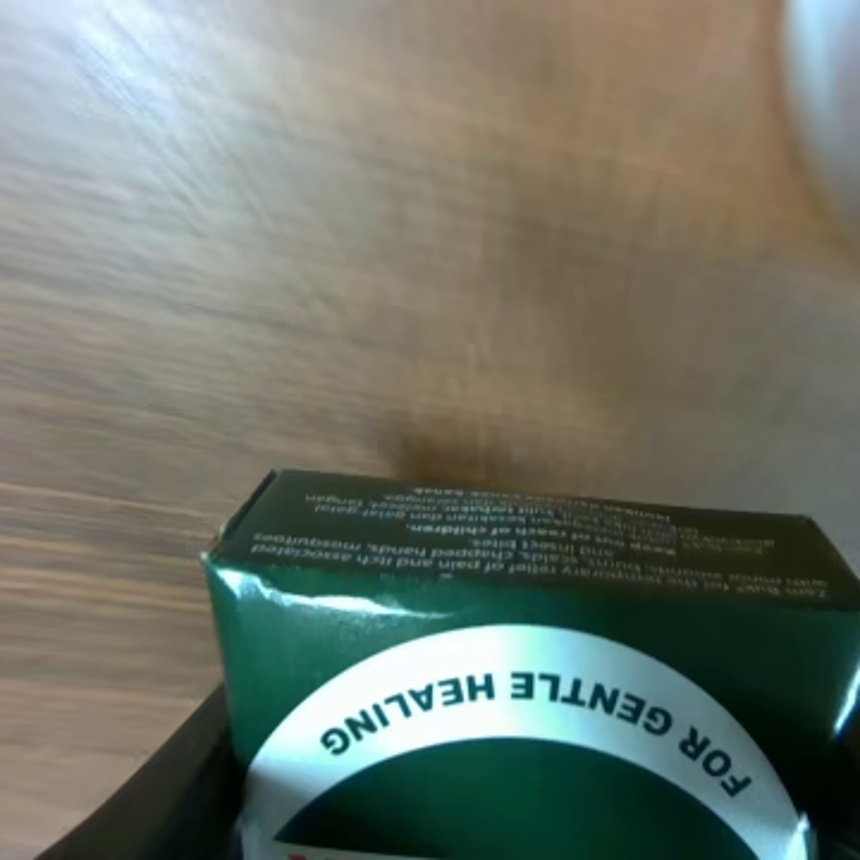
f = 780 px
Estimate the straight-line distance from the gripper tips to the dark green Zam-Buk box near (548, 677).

About 31 mm

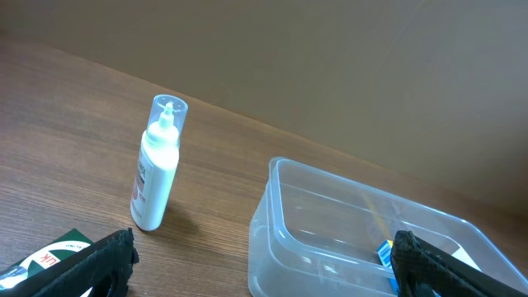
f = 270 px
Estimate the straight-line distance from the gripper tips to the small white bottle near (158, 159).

About 170 mm

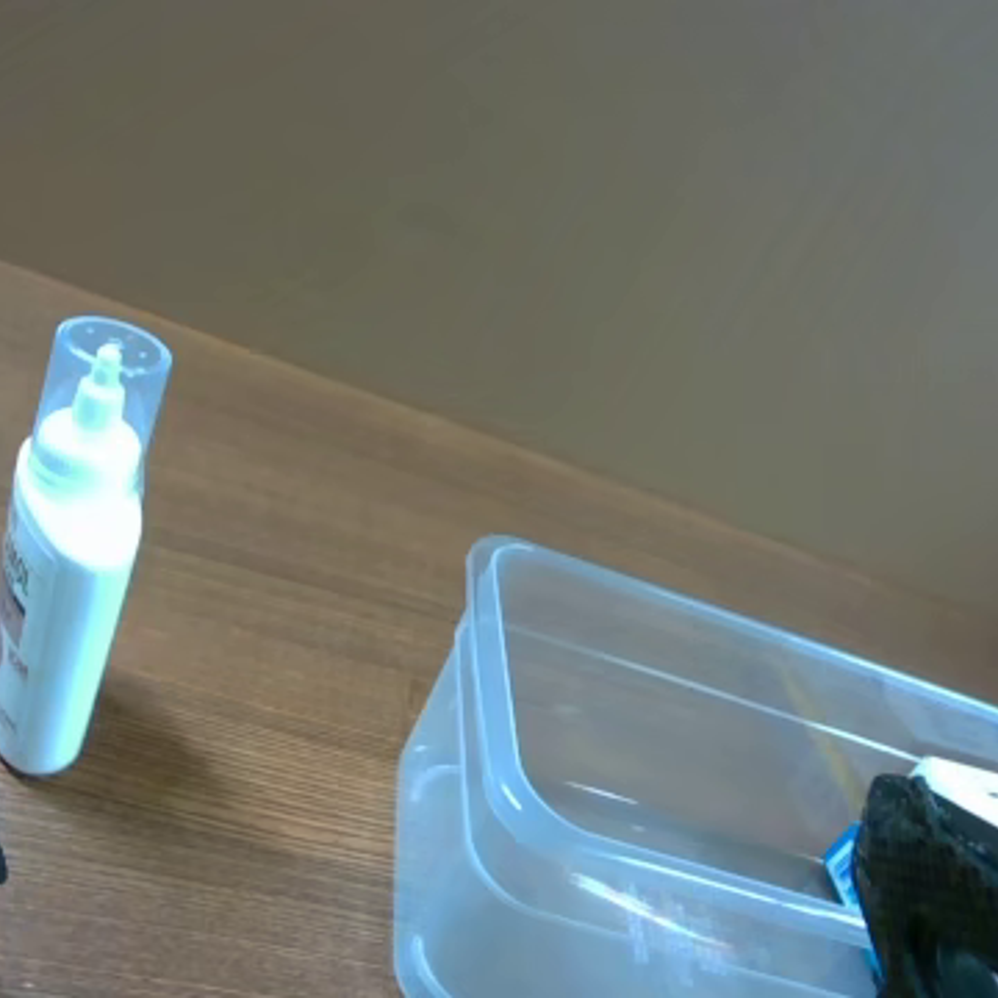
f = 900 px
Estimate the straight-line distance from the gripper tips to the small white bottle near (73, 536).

About 169 mm

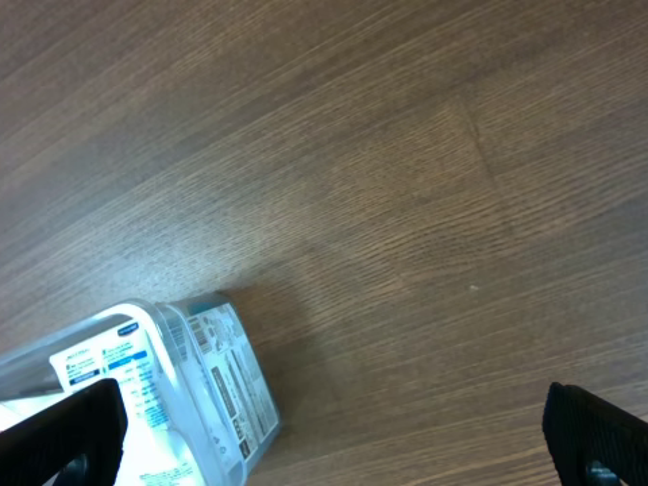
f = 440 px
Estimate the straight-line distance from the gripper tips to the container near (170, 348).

About 172 mm

